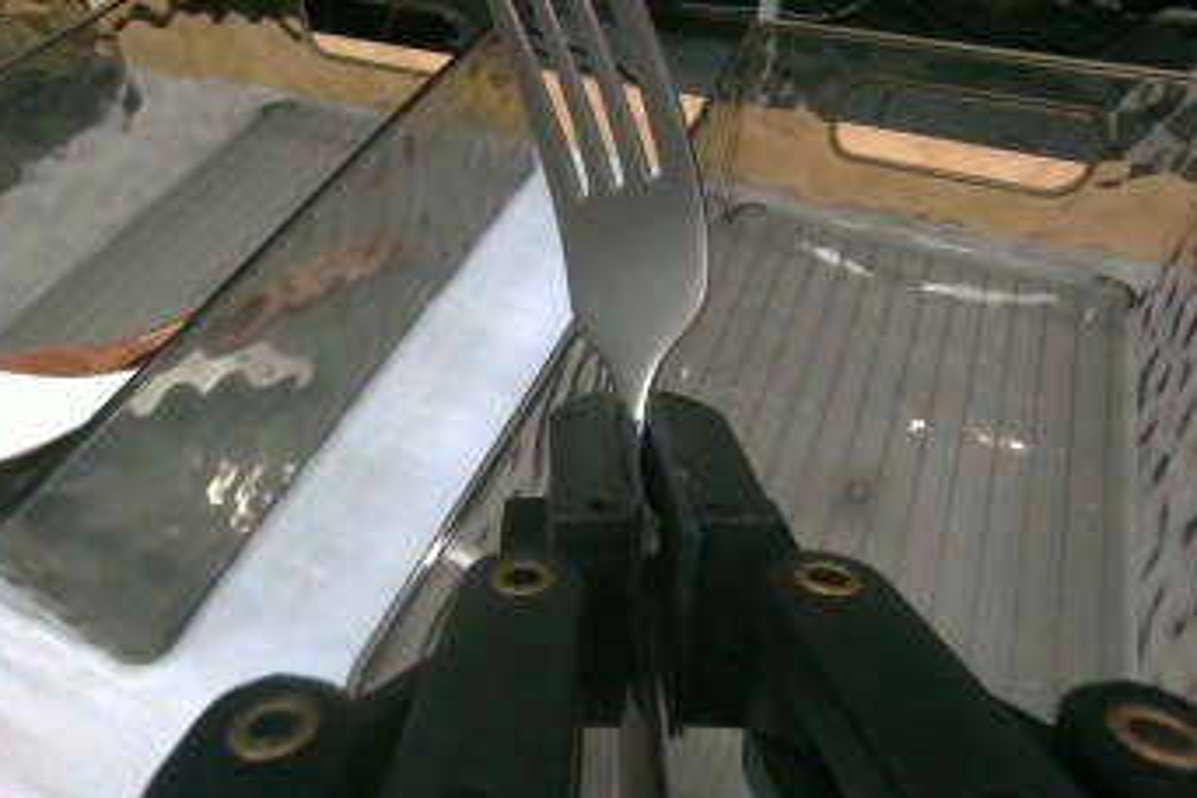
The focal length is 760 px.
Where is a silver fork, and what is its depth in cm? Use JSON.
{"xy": [624, 194], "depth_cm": 10.2}
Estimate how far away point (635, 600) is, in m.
0.081
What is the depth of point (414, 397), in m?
0.262
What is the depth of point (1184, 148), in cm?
23.3
